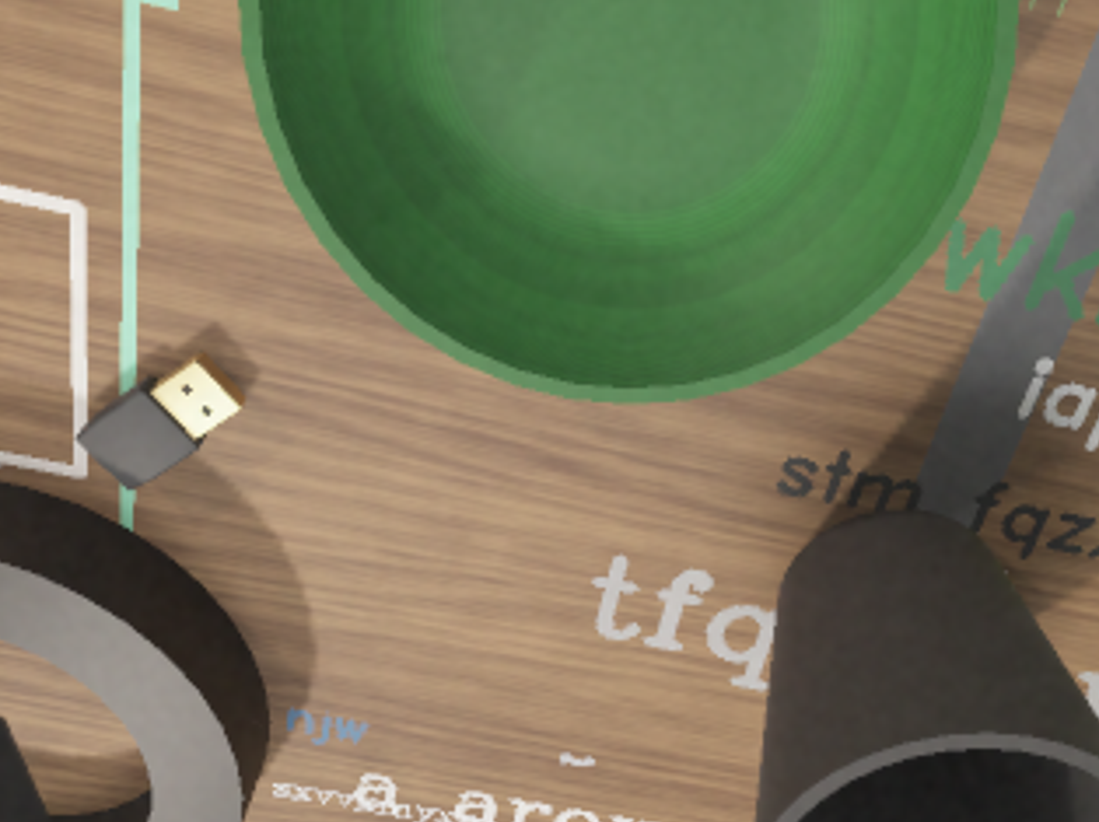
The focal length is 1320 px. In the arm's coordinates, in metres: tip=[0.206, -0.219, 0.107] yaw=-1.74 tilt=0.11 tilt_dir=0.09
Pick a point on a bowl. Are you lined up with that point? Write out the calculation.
Bowl: at (628, 110)
Spot straight below the gripper: (648, 153)
Gap right in the image ≈ -0.003 m
Gap up in the image ≈ 0.008 m
Image right, in the arm's axes = (cos(yaw), sin(yaw)) = (cos(-1.74), sin(-1.74)) = (-0.168, -0.986)
Image up, in the arm's axes = (-sin(yaw), cos(yaw)) = (0.986, -0.168)
Move = gap right * image right + gap up * image up = -0.003 * (-0.168, -0.986) + 0.008 * (0.986, -0.168) = (0.008, 0.002) m
Target = tip + move = (0.206, -0.219) + (0.008, 0.002) = (0.214, -0.217) m
Distance to move = sqrt(0.008^2 + 0.002^2) = 0.008 m
Lined up (within 0.02 m)? 0.008 < 0.02, so yes
